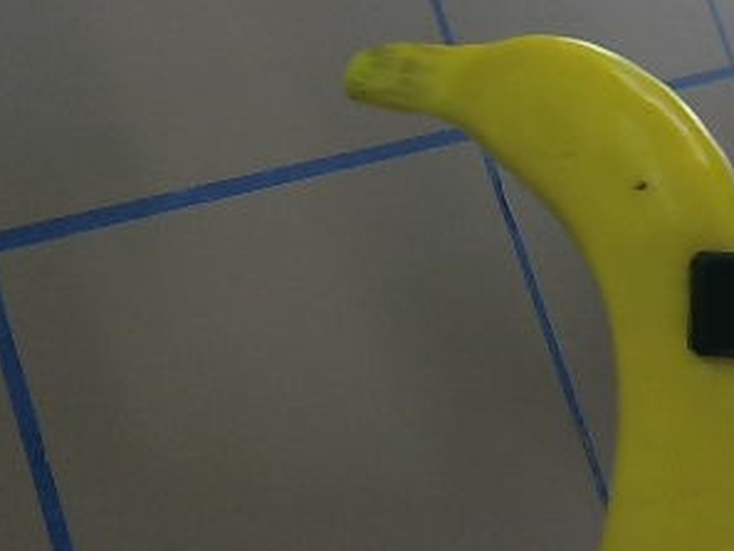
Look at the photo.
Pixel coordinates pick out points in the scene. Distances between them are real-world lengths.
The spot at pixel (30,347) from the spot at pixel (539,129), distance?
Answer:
Roughly 0.334m.
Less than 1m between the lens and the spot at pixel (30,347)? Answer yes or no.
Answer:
Yes.
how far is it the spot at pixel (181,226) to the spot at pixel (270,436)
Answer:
Roughly 0.122m.
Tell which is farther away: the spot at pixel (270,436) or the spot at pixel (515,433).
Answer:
The spot at pixel (515,433).
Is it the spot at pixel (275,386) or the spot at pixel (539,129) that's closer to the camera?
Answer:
The spot at pixel (539,129).
